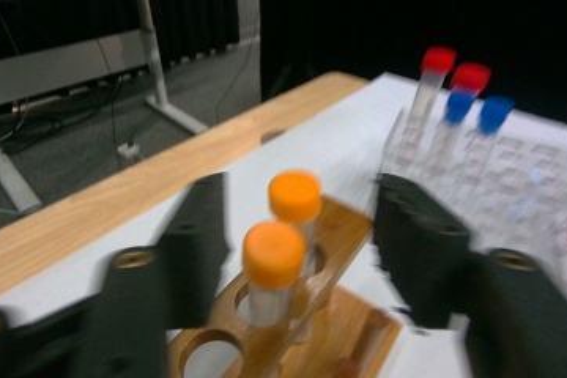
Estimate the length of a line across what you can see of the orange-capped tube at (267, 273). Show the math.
Physical span ≈ 1.8 cm
Edges: (244, 273), (300, 273)
Span in the image = 300 - 244 = 56 px
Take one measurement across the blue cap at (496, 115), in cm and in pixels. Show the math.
Physical span ≈ 1.5 cm
Edges: (483, 107), (504, 120)
Span in the image = √((504 - 483)² + (120 - 107)²) = 25 px
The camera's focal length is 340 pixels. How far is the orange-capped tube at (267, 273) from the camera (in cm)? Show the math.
Depth = focal length · physical span / span in the image = 340 · 1.8 / 56 = 10.9 cm
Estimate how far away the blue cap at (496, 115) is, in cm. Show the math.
Depth = focal length · physical span / span in the image = 340 · 1.5 / 25 = 20.4 cm
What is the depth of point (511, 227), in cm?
24.8
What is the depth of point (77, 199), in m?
0.344
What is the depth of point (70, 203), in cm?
33.8
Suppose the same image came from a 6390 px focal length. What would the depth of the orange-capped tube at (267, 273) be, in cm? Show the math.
Depth = focal length · physical span / span in the image = 6390 · 1.8 / 56 = 205.4 cm
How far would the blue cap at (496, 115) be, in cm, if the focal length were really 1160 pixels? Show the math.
Depth = focal length · physical span / span in the image = 1160 · 1.5 / 25 = 69.6 cm
